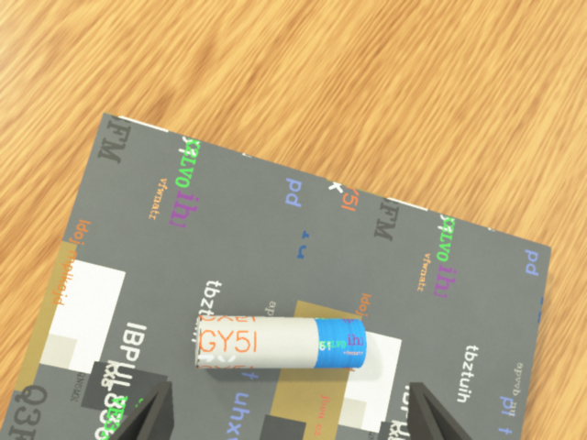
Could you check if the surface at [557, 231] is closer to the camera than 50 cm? Yes.
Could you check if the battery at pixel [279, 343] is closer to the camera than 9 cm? No.
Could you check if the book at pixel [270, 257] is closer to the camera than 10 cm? No.
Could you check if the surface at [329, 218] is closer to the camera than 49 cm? Yes.
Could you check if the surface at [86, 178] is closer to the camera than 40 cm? Yes.
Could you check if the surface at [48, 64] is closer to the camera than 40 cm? Yes.
